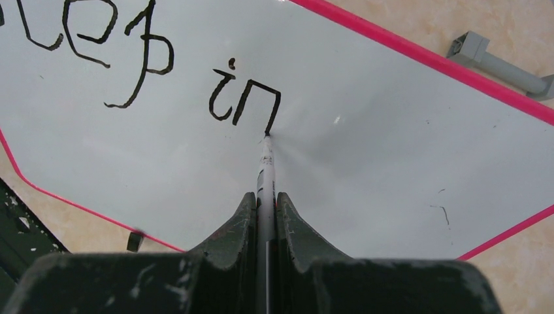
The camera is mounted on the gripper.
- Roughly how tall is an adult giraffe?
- About 4.5 to 5.5 metres
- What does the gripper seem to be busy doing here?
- It seems to be writing letters on a whiteboard.
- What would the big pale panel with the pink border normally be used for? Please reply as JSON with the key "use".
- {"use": "writing or drawing on, then wiping clean"}
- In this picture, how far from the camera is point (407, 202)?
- 0.193 meters.
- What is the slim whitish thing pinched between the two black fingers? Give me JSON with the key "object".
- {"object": "marker pen"}
